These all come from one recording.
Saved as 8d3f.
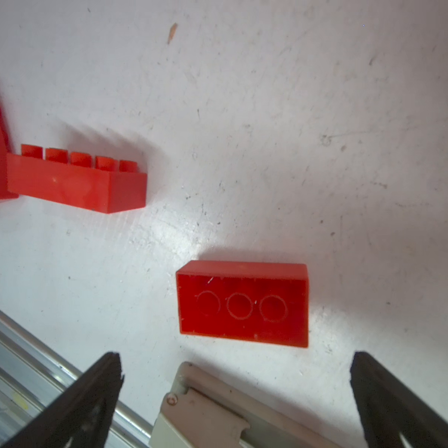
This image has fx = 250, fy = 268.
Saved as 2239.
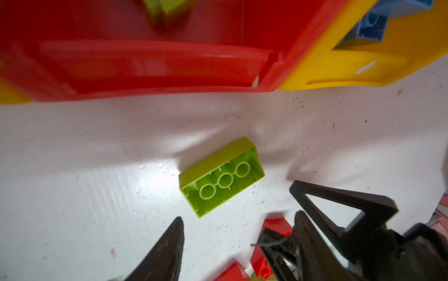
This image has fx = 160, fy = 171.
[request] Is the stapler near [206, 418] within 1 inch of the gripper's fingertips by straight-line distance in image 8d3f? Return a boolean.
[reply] false
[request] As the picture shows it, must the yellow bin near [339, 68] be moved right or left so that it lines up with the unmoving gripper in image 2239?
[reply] left
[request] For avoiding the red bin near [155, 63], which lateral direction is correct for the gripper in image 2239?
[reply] right
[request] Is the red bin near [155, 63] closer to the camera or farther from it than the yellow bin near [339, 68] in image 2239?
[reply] closer
